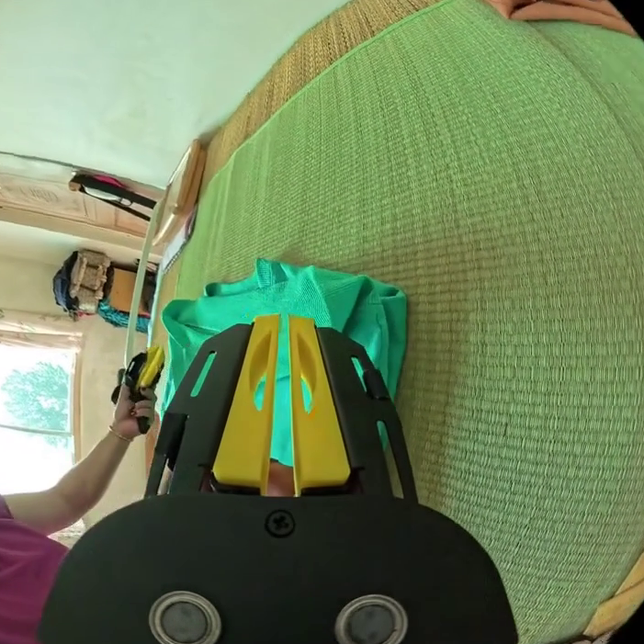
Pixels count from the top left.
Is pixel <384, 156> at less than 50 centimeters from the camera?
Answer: Yes
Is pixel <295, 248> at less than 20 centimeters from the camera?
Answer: No
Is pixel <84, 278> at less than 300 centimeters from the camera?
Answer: Yes
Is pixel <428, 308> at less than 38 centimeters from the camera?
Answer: Yes
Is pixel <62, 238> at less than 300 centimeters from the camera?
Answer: Yes
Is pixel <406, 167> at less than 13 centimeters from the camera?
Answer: No
